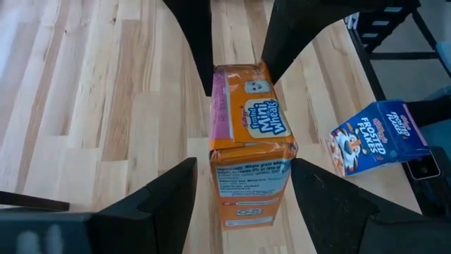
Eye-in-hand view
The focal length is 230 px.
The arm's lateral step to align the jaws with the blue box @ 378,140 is 18 cm to the right.
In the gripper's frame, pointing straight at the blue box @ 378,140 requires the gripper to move down.
